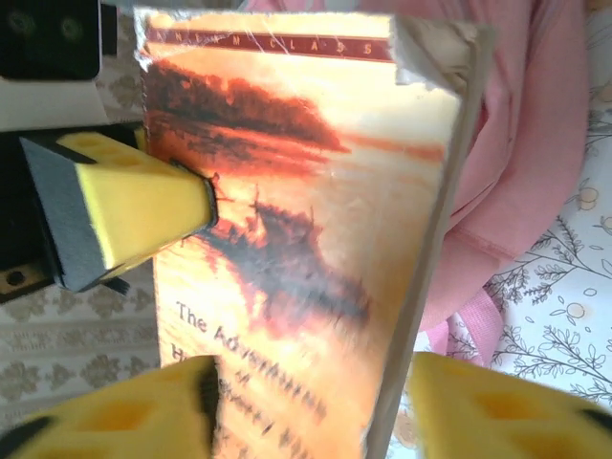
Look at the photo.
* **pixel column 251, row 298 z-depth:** 0.122 m.
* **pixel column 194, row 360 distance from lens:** 0.087 m.
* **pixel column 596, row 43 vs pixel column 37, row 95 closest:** Pixel column 37, row 95.
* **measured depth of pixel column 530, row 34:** 0.220 m.
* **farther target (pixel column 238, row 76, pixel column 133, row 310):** Pixel column 133, row 310.
